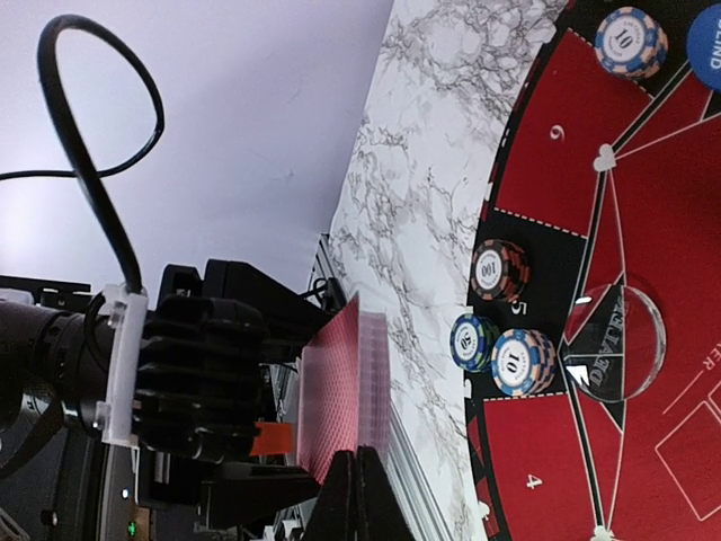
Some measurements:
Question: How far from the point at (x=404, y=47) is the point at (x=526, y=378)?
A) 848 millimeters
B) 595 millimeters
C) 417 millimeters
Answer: C

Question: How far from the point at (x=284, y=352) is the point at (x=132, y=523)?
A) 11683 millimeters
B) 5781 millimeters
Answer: B

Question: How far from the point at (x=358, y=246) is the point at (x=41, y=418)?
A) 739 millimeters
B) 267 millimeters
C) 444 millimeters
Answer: C

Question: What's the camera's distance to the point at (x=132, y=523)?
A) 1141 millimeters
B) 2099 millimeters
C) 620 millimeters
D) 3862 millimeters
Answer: D

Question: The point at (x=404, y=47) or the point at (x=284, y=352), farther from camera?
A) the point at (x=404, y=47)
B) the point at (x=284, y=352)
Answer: A

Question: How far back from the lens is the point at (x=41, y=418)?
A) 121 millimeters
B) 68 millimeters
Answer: A

